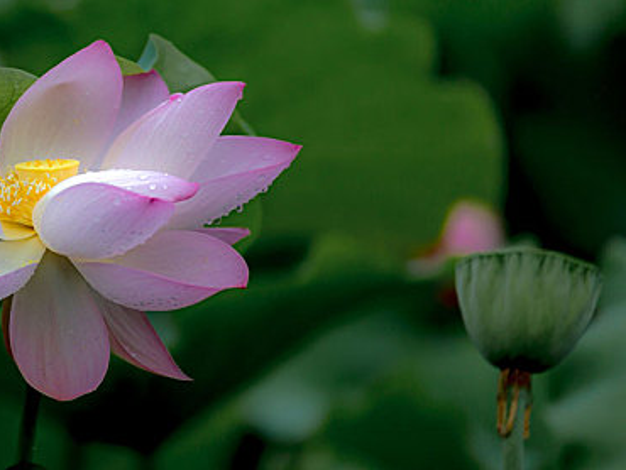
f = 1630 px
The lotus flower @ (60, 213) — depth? 681 millimetres or so.
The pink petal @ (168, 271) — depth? 700 millimetres or so.
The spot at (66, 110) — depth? 753 millimetres or so.
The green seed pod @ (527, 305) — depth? 747 millimetres or so.
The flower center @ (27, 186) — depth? 734 millimetres or so.
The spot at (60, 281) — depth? 709 millimetres or so.
